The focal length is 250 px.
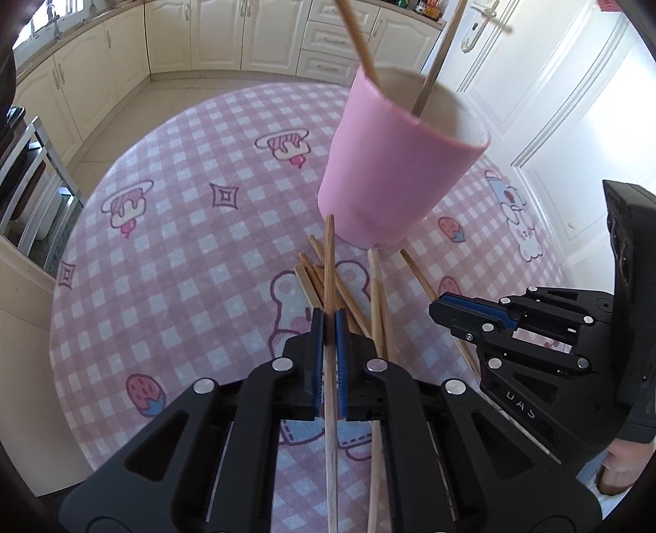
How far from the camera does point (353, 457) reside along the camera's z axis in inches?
4.62

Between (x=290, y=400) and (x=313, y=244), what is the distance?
0.391ft

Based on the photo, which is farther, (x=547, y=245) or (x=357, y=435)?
(x=547, y=245)

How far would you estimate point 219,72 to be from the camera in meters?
1.34

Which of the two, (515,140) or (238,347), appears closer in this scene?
(238,347)

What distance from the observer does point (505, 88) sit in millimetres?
400

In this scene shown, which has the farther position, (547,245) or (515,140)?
(515,140)

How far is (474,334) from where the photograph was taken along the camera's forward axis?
0.398 ft

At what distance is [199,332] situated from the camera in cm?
13.2

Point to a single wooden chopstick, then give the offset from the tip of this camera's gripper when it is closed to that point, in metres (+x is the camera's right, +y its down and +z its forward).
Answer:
[329,262], offset (-0.001, -0.029, 0.016)

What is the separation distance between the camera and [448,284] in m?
0.19

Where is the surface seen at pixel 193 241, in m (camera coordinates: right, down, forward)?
(-0.094, -0.008, 0.155)

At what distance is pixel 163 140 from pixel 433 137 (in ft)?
0.77

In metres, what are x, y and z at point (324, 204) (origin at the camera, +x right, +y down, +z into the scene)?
(-0.005, -0.034, 0.179)

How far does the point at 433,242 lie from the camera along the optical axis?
0.20 meters

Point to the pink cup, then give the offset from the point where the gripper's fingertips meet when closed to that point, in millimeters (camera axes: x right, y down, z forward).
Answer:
(393, 163), offset (30, -77, -17)

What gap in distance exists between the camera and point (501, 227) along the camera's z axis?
0.24m

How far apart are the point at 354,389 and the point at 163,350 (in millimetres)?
120

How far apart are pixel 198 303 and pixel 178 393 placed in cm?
5.9
